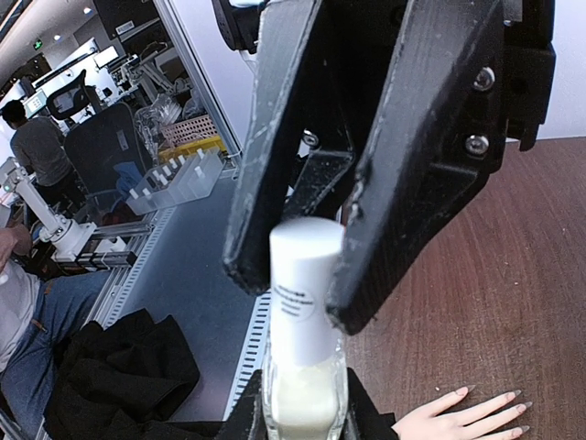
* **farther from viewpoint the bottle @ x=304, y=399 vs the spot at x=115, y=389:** spot at x=115, y=389
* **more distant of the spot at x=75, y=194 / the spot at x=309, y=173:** spot at x=75, y=194
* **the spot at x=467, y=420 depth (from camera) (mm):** 260
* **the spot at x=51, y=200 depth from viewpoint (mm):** 1888
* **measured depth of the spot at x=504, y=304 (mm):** 359
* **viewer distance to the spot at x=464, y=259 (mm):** 434
